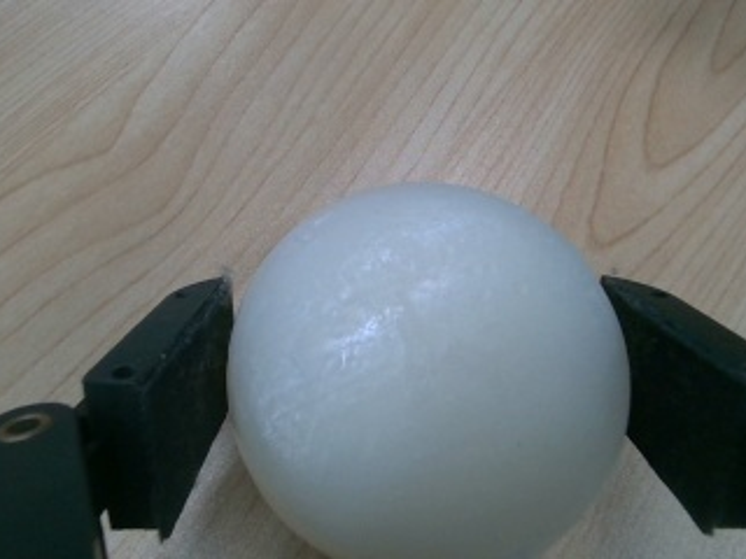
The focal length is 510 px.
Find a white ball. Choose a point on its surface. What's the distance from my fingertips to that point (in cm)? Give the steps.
Where the fingertips would meet: at (404, 313), depth ≈ 11.4 cm
White ball: at (427, 376), depth ≈ 6.8 cm
Forward = object depth − fingertip depth = 6.8 − 11.4 = -4.6 cm
Right of the fingertips ≈ -0.1 cm
Down from the fingertips ≈ 0.6 cm
Total distance = √(forward² + right² + down²) = √((-4.6)² + (-0.1)² + 0.6²) = 4.6 cm
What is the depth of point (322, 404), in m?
0.07
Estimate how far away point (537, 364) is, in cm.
7.0
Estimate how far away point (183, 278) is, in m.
0.12
